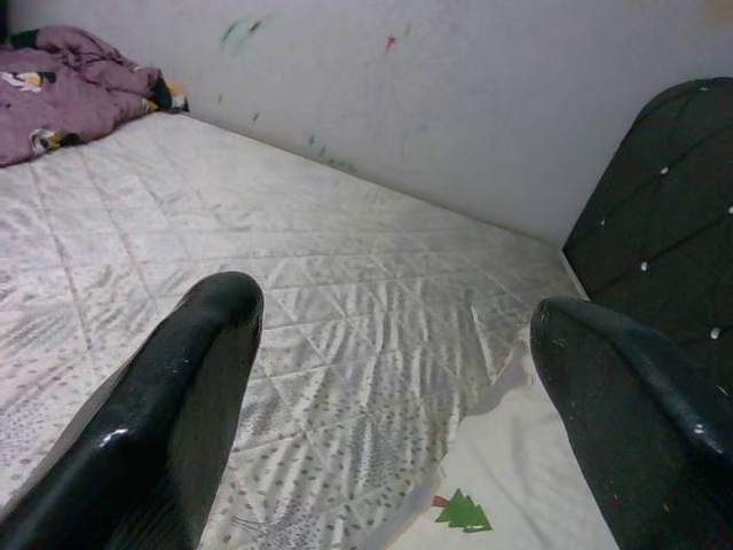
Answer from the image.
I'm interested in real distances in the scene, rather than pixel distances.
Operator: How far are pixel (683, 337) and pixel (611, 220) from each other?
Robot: Approximately 44.1 centimeters.
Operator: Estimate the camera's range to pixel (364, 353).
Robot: Approximately 72.8 centimeters.
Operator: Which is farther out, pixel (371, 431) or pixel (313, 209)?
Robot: Pixel (313, 209).
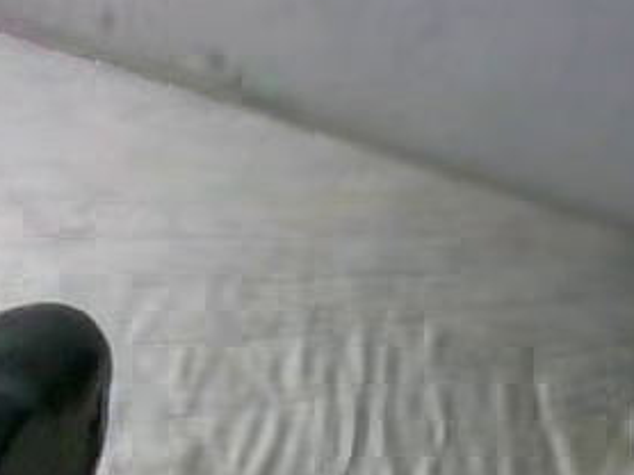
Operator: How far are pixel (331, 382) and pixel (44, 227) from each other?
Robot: Approximately 34.4 centimeters.
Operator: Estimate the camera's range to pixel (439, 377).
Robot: Approximately 89.4 centimeters.
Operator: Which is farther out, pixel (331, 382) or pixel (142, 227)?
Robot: Pixel (142, 227).
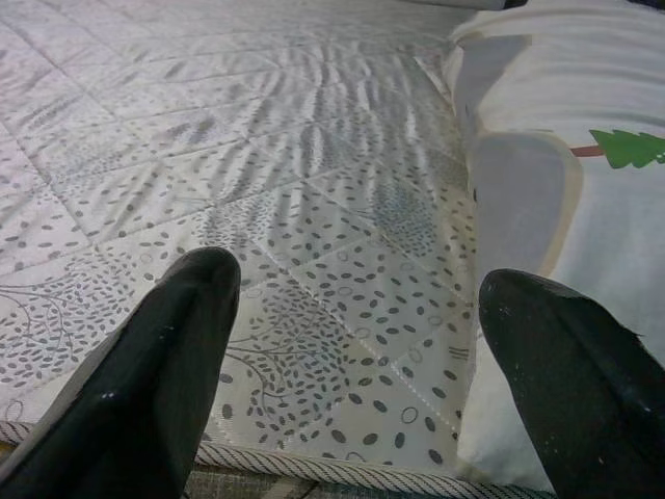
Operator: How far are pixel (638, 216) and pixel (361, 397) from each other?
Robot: Approximately 17.7 centimeters.
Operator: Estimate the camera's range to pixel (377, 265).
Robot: Approximately 33.3 centimeters.
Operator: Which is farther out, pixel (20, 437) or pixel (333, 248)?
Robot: Pixel (333, 248).
